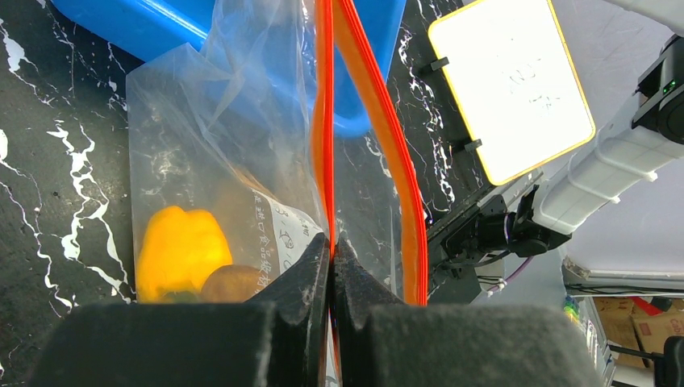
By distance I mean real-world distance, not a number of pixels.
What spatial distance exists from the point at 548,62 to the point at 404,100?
26.2 centimetres

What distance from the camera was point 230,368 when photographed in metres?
0.030

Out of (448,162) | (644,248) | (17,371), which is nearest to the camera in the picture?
(17,371)

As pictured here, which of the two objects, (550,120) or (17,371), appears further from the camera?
(550,120)

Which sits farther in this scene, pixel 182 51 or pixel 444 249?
pixel 444 249

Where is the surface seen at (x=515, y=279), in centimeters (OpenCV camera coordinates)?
(33.9, 15.5, 65.2)

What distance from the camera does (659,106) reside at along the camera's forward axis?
0.950ft

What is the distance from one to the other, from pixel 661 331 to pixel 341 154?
9.038ft

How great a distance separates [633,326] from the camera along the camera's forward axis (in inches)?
87.99

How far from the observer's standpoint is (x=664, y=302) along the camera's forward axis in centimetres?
67.9

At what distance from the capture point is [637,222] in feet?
2.179

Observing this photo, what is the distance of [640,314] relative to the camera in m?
2.200

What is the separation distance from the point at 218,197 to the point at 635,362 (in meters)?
3.090

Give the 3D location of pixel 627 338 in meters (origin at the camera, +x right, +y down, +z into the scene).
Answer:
(1.930, 0.937, 2.279)

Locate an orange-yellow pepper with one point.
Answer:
[179, 248]

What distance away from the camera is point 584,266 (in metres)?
0.770

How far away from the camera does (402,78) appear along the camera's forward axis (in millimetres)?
548

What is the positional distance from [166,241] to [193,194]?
0.045 m
